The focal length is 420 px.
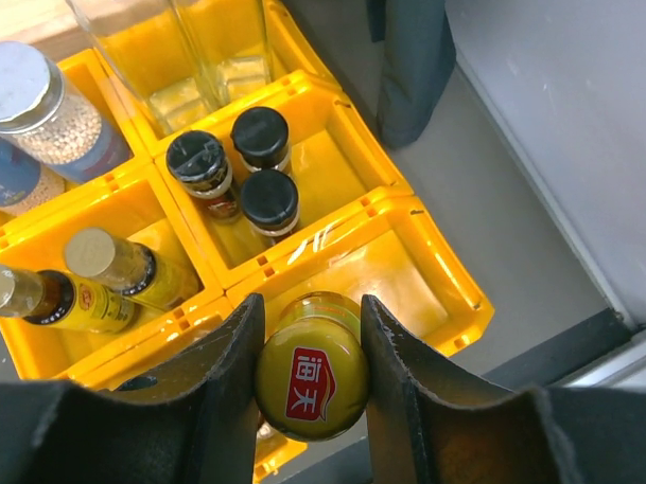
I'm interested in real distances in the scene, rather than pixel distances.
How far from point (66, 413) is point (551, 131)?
0.475 m

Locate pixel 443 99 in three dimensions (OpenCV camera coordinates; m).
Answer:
(0.125, -0.147, 0.427)

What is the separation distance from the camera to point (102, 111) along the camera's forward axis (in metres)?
0.361

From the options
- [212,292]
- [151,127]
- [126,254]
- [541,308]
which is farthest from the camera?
[541,308]

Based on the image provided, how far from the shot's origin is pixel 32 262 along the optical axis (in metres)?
0.334

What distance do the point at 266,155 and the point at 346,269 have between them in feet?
0.445

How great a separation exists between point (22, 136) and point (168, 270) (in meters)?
0.125

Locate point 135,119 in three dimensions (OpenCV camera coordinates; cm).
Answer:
(-15.0, -9.8, 33.2)

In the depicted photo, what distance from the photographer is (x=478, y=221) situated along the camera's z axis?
0.396 m

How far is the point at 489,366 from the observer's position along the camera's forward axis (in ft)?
1.198

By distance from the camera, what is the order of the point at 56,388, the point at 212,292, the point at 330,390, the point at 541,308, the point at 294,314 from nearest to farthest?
the point at 56,388 < the point at 330,390 < the point at 294,314 < the point at 212,292 < the point at 541,308

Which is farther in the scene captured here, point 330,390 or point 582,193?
point 582,193

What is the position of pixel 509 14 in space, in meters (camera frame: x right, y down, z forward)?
(0.181, -0.221, 0.400)

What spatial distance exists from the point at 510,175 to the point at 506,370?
187 mm

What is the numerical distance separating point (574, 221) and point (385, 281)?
22.5cm

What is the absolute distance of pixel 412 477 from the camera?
0.065 m

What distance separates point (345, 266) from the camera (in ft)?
1.251

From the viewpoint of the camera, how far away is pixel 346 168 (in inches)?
15.95

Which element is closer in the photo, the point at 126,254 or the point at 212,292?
the point at 126,254

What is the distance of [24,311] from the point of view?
0.236 meters

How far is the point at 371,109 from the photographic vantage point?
0.424 metres

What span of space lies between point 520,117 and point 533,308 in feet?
0.687

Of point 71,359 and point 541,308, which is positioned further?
point 541,308
